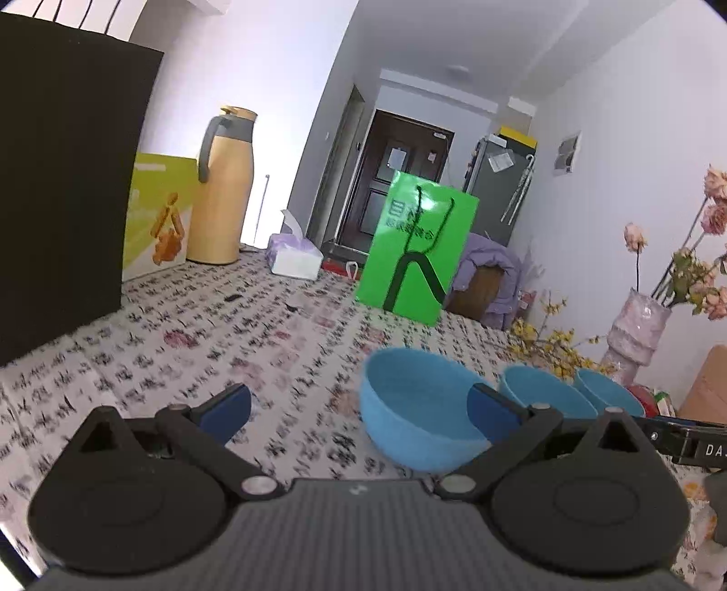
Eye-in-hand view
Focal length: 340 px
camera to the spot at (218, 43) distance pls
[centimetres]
252.2 centimetres

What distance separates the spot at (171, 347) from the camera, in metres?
0.360 metres

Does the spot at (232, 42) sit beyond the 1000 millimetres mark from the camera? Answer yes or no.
Yes

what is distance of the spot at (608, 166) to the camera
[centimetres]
149.2 centimetres

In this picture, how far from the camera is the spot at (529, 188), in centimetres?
293.3 centimetres

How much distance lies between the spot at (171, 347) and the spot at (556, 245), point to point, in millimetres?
2361 millimetres

